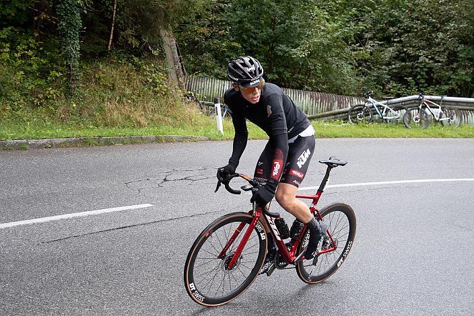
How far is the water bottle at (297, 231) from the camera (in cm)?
423.4
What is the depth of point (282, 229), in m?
4.133
